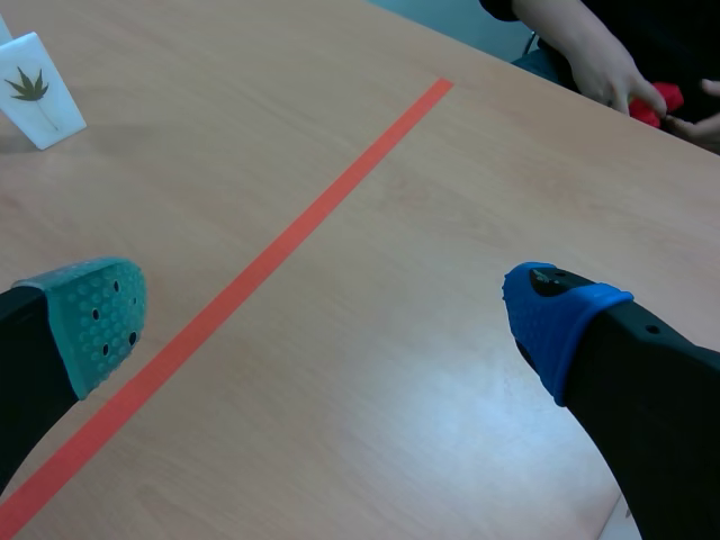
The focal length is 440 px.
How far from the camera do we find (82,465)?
11.13 inches

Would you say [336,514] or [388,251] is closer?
[336,514]

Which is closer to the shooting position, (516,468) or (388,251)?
(516,468)

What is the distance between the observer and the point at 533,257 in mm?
416

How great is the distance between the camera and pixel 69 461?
28.3 centimetres

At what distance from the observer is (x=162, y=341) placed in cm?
33.3

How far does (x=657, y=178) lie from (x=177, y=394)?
538 mm

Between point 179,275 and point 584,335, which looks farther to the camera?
point 179,275

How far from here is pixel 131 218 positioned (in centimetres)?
39.1

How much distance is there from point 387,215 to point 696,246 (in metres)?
0.320

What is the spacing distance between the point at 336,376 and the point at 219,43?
0.453m

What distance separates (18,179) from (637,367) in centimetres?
50.2

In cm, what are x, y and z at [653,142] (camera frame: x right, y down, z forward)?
(35.0, -15.4, 53.1)

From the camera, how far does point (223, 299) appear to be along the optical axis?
1.173 ft

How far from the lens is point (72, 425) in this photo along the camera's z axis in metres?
0.295

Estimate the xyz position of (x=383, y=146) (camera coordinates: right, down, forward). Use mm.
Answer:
(17, -131, 476)

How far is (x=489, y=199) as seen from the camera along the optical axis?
0.450 m
